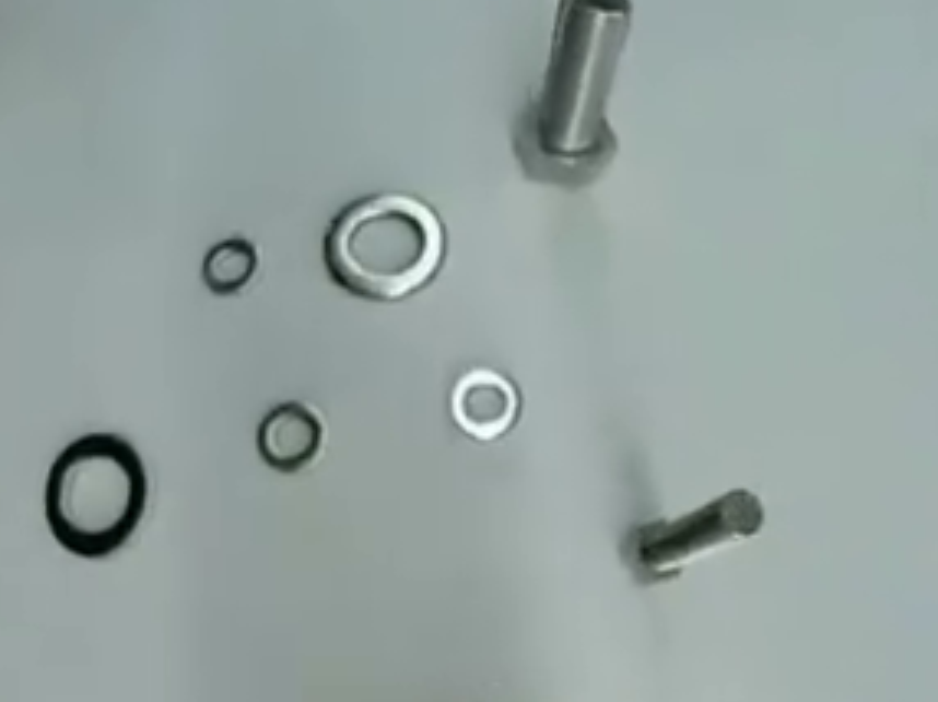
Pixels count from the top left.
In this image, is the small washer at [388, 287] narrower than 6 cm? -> yes
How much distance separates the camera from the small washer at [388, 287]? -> It's 19.7 cm away.
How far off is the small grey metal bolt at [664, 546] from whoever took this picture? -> Around 16.0 cm.
